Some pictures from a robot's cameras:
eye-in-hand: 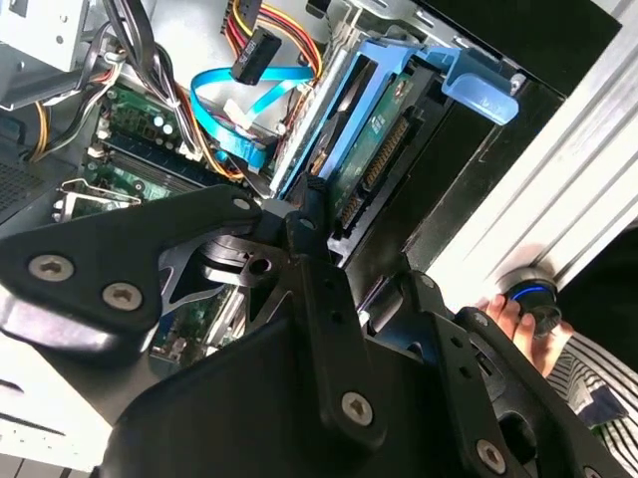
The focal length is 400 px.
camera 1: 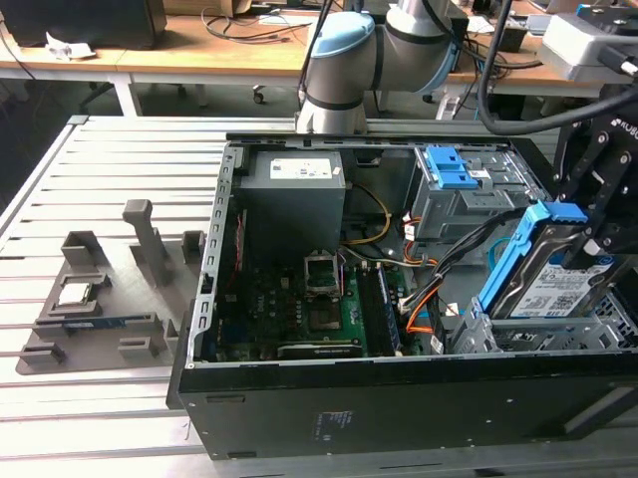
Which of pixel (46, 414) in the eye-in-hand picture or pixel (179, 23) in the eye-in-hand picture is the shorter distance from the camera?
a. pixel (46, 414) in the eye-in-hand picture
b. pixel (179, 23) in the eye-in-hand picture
a
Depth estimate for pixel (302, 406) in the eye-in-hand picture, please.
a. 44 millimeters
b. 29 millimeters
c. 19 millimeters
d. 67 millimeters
d
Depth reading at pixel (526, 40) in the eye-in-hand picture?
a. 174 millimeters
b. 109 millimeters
a
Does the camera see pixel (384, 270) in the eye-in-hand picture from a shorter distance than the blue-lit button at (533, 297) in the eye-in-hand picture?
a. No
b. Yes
b
